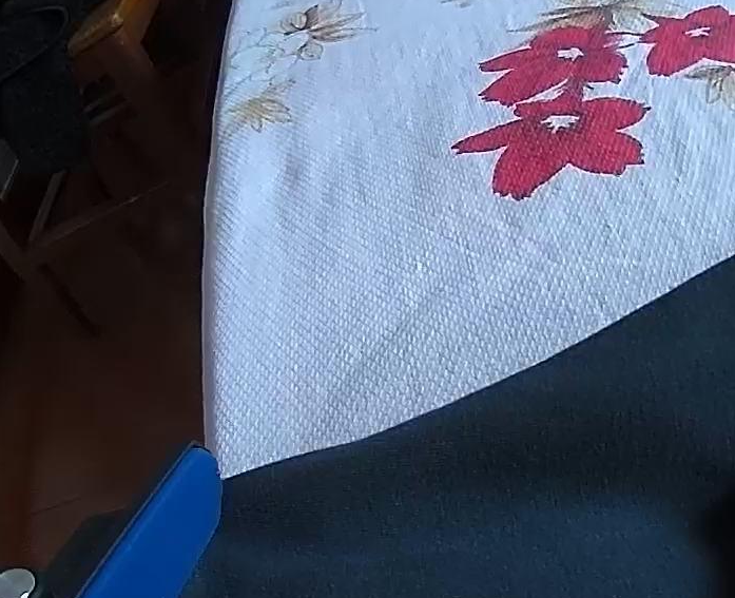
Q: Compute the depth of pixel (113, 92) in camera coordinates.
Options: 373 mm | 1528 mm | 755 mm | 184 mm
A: 755 mm
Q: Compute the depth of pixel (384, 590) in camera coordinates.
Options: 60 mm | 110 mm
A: 110 mm
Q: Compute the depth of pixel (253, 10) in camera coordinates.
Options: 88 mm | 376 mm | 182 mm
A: 376 mm
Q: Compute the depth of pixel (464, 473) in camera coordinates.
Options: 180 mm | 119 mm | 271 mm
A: 119 mm
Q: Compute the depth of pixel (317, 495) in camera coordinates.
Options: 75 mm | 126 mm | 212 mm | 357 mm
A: 126 mm
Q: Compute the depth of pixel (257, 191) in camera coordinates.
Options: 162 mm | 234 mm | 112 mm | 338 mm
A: 234 mm
